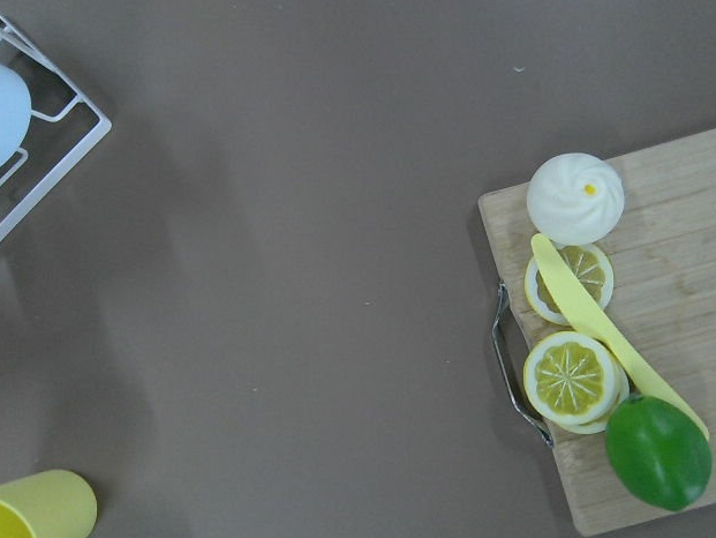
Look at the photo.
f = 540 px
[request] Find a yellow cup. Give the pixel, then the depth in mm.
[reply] (40, 514), 324 mm
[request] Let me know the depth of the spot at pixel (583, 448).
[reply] 358 mm.
